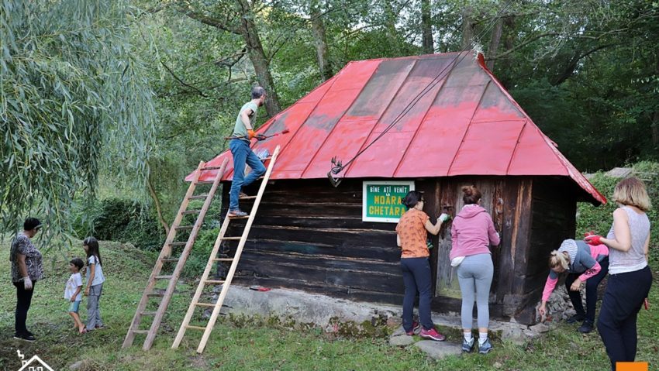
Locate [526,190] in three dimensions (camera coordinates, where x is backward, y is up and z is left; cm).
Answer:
(-603, -6, -242)

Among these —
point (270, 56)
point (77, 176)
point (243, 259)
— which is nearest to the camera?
point (77, 176)

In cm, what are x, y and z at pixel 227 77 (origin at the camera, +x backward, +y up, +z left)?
(-1350, 297, 281)

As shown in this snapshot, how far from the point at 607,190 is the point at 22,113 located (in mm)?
14389

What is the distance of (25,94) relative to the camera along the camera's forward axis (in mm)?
4652

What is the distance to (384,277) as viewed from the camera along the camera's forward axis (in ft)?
22.4

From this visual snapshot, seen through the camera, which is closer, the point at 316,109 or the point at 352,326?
the point at 352,326

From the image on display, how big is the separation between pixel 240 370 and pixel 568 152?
15.0 meters

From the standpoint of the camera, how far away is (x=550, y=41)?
13.5 metres

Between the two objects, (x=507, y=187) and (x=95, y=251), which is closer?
(x=507, y=187)

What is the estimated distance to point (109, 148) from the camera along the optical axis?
5.88 m

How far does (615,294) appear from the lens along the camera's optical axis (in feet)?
13.6

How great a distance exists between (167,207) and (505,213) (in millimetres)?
10508

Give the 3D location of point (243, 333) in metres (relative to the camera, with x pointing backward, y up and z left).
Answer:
(-7.12, -2.15, 1.25)

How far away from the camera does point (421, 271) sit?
19.7ft

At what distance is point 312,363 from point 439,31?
42.1 ft

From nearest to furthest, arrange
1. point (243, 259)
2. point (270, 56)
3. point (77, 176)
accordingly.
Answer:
point (77, 176), point (243, 259), point (270, 56)

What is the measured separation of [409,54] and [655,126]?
809 cm

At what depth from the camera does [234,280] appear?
8.08 meters

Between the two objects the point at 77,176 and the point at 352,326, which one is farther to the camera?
the point at 352,326

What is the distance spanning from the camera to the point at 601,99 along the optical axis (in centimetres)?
1653

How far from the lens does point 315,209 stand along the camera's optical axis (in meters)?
7.46

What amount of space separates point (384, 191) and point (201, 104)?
312 inches
